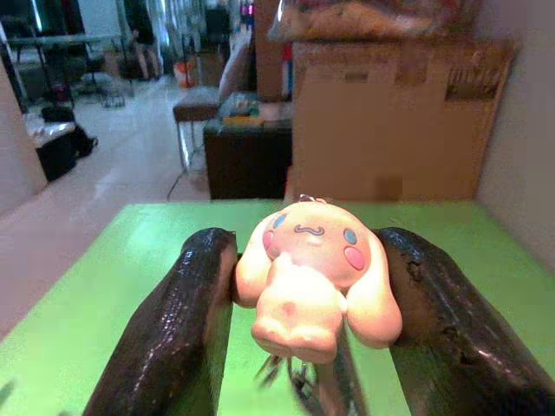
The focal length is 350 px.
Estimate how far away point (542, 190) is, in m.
0.46
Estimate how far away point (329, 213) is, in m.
0.09
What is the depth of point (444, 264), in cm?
7.4
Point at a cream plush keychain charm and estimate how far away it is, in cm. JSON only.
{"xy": [313, 266], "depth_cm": 8.2}
